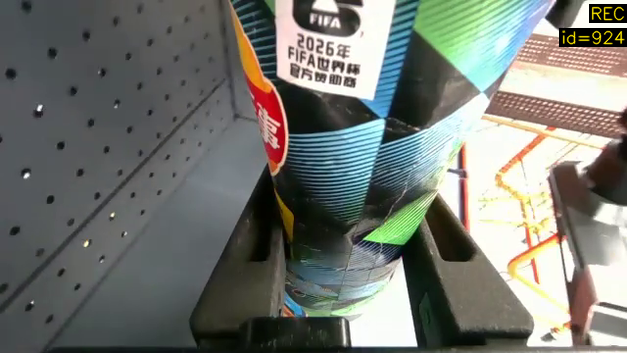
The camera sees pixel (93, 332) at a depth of 23.6 cm.
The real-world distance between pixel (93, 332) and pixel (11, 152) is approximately 14.3 cm.
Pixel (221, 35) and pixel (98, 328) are 29.8 cm apart.
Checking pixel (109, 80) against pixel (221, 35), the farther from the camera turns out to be pixel (221, 35).
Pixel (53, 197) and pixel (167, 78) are 13.3 cm apart.
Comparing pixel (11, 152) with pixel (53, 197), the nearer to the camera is pixel (11, 152).
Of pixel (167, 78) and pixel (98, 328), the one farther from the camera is pixel (167, 78).
